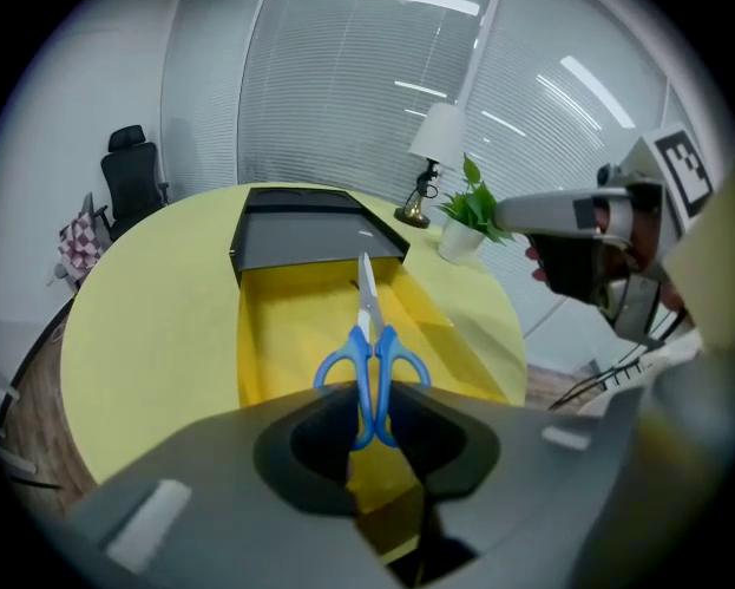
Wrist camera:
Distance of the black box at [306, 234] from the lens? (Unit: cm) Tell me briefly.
The black box at [306, 234] sits about 21.7 cm away.
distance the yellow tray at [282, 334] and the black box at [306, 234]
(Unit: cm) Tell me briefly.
Looks like 12.9 cm.
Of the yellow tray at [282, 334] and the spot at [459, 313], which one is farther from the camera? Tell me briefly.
My answer is the spot at [459, 313].
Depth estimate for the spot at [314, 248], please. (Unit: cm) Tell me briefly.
Roughly 19.7 cm from the viewpoint.
